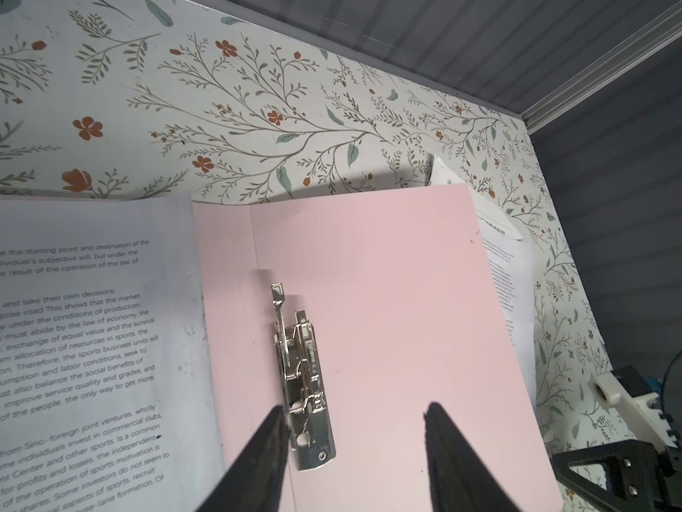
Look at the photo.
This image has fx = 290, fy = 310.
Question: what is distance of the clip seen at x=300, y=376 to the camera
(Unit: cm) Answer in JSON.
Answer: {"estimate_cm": 22.6}

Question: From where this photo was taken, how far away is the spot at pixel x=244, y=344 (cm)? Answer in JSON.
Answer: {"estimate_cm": 22.2}

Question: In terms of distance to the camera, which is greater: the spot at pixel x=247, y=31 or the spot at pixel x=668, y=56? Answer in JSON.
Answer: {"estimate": "spot at pixel x=668, y=56"}

